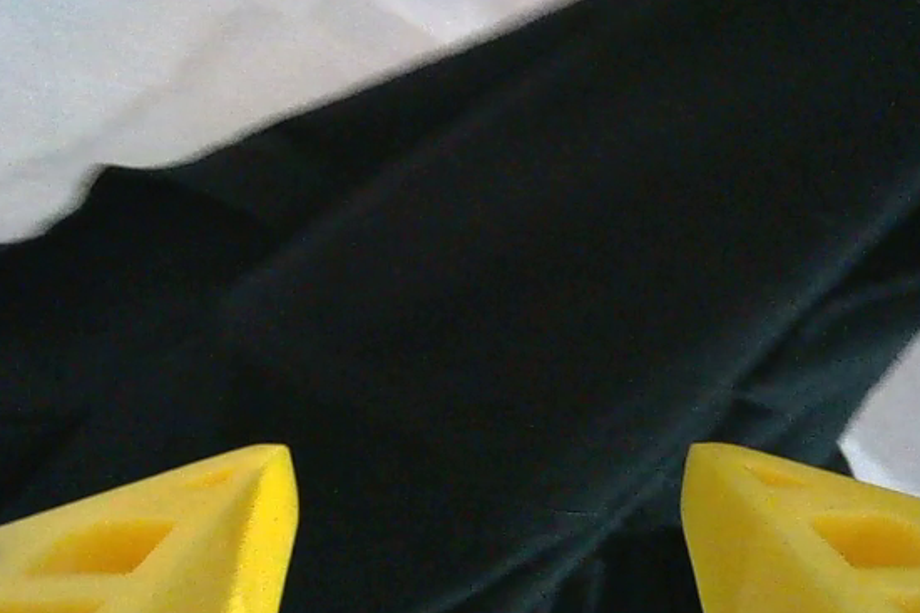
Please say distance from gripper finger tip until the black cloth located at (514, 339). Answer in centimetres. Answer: It's 5.4 centimetres.
